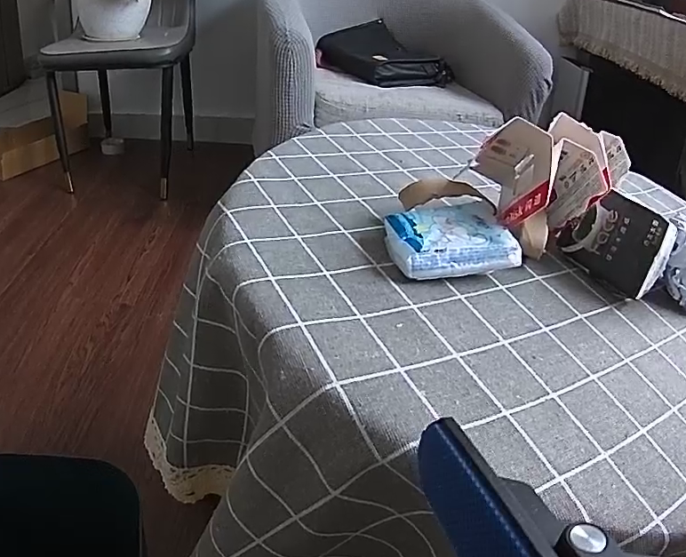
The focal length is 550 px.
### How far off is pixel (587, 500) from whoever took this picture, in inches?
7.6 inches

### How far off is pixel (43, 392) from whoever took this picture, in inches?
32.5 inches

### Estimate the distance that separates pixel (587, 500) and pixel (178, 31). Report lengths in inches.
62.3 inches

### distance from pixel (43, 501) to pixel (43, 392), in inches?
17.2 inches

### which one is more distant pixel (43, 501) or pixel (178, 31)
pixel (178, 31)

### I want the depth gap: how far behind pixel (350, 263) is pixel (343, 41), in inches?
44.9 inches

